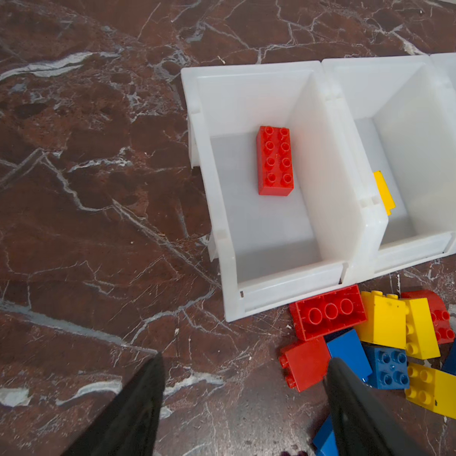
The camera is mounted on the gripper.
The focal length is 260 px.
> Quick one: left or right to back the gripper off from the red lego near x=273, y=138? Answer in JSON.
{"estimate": "left"}
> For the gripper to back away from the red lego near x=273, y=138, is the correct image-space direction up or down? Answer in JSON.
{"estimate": "down"}
